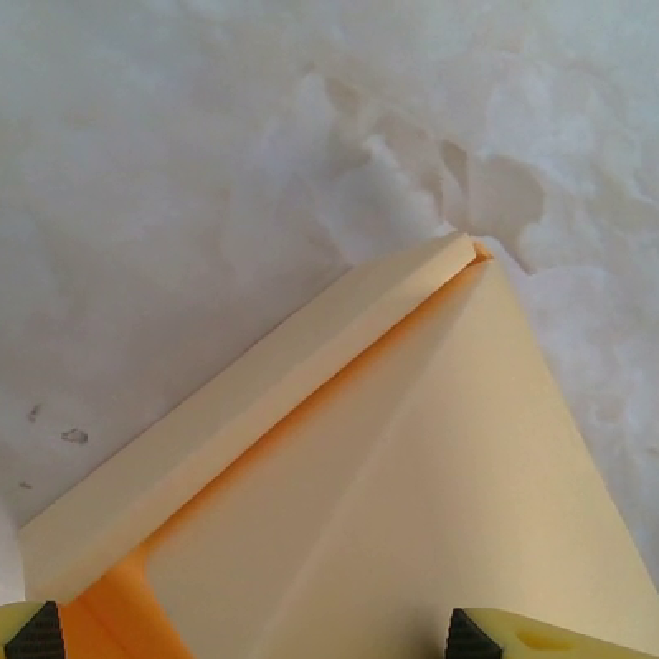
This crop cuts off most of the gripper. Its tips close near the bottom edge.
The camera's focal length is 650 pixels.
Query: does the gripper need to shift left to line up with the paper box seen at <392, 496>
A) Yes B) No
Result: B)
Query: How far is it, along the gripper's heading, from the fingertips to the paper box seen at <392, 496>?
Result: 0.4 in
